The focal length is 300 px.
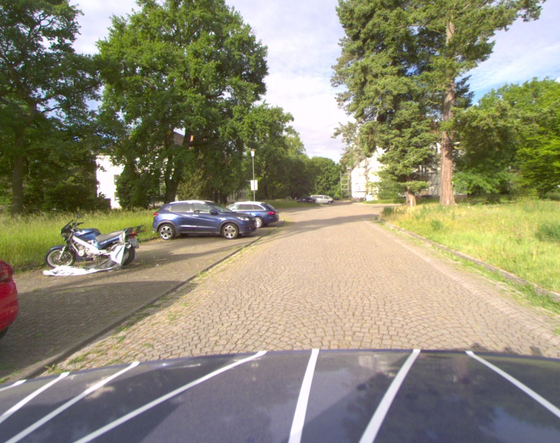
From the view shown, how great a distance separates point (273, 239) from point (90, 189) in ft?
83.3

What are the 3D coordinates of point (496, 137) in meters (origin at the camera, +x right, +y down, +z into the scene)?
(13.81, -5.26, 17.16)

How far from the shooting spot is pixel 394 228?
14.2 m

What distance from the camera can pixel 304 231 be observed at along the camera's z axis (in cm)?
1497

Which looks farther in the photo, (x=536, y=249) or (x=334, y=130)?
(x=334, y=130)

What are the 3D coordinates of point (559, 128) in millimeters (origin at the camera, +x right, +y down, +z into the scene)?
(25496, -8430, 23822)

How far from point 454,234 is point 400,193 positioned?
164ft

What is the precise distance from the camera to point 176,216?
504 inches

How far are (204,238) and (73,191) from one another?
81.4 ft

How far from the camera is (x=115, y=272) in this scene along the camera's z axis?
7457 millimetres

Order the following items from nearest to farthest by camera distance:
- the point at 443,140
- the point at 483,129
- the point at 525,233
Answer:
the point at 525,233 < the point at 483,129 < the point at 443,140

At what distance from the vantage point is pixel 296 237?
41.6 ft

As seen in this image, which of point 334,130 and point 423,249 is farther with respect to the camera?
point 334,130

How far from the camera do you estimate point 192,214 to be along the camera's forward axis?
12.6 metres

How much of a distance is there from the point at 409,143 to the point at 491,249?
53.9 ft

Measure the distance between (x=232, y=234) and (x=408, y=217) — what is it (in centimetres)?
904

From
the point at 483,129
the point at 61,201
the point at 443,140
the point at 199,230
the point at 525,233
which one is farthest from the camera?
the point at 61,201

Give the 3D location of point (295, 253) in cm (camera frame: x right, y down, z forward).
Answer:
(52, 95, 904)

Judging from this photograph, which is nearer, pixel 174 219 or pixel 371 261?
pixel 371 261

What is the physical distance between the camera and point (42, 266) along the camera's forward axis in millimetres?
7760

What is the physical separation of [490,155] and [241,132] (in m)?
22.9

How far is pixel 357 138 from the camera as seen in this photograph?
2684 centimetres

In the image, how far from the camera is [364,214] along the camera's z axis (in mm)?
25431
